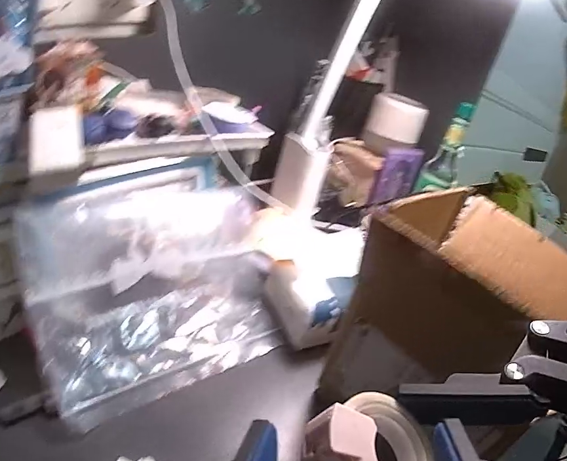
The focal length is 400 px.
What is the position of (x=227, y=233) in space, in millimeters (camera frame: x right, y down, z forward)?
(-53, 2, 382)

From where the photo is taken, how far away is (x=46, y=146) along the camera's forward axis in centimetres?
25.4

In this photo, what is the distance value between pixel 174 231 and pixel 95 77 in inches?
6.64

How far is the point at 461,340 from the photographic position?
8.31 inches

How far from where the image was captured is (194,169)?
15.23 inches

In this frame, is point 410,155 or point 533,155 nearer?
point 410,155

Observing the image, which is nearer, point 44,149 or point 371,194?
point 44,149

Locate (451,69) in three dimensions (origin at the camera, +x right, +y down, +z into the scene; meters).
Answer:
(0.264, -0.286, 0.601)

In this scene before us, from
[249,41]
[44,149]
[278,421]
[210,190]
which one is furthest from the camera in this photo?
[249,41]

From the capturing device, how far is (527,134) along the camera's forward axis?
1.294m

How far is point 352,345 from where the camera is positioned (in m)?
0.284

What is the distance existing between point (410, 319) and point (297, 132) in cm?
33.2

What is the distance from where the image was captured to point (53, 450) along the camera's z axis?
0.229 meters

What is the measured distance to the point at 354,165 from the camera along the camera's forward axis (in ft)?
2.068

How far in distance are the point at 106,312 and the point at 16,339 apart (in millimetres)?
119

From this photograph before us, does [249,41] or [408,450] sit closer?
[408,450]

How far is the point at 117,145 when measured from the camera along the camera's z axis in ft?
1.038

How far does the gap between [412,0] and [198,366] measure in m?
0.673

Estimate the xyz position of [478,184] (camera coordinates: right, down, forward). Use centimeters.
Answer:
(55.2, -15.4, 107.0)

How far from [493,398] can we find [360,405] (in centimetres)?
4.6

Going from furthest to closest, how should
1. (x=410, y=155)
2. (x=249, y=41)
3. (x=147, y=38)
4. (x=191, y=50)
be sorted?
1. (x=410, y=155)
2. (x=249, y=41)
3. (x=191, y=50)
4. (x=147, y=38)

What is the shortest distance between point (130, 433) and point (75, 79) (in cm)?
29.8

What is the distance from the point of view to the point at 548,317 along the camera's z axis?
29.5cm
